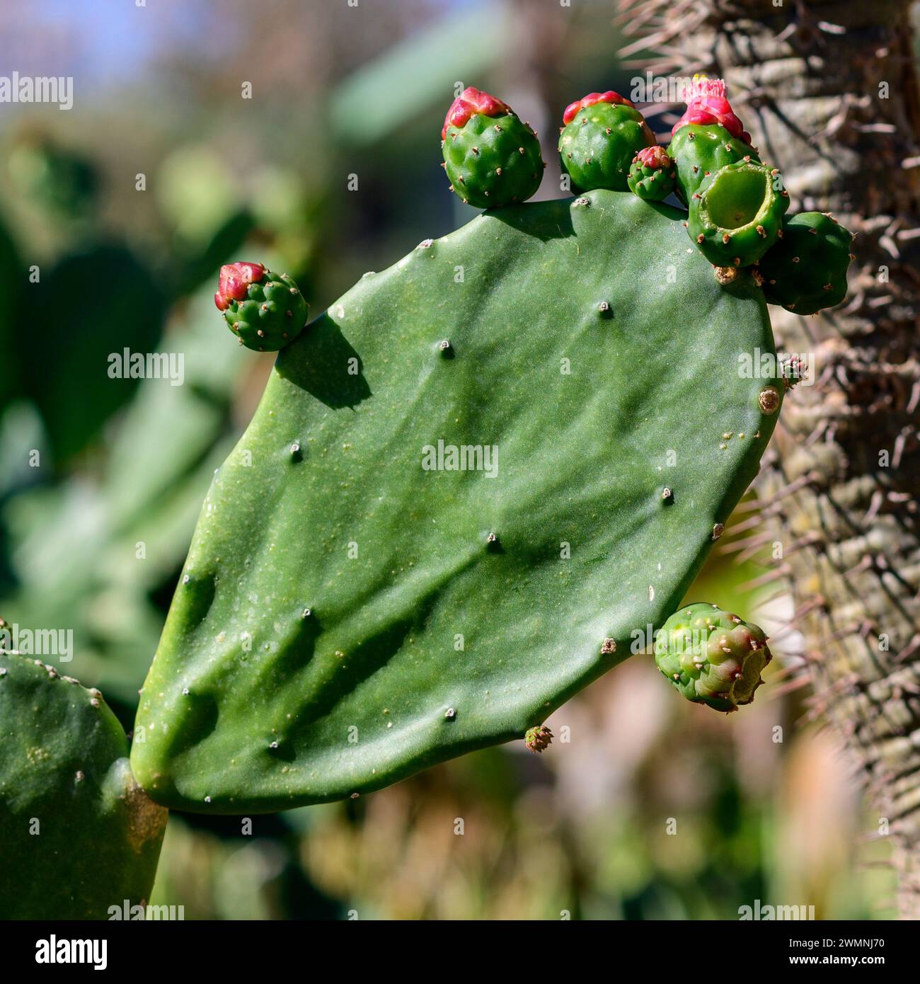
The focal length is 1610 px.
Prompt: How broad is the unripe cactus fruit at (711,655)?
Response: 2.7 cm

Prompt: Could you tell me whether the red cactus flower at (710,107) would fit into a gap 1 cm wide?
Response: nope

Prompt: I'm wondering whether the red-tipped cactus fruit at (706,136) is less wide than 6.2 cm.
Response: yep

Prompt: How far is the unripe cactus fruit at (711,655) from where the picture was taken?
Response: 44.5 cm

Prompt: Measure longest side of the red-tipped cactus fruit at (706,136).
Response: 3.8 cm

